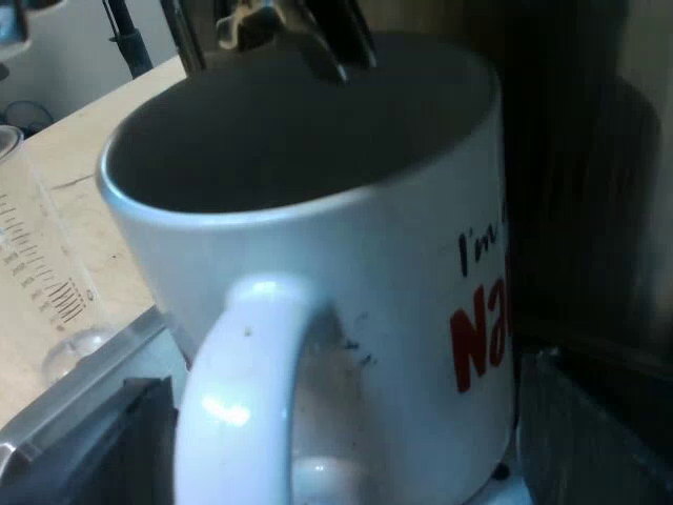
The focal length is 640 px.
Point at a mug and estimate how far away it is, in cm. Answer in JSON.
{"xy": [311, 225], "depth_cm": 9.9}
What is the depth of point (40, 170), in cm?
50.9
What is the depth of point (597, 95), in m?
0.138
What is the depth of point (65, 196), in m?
0.465
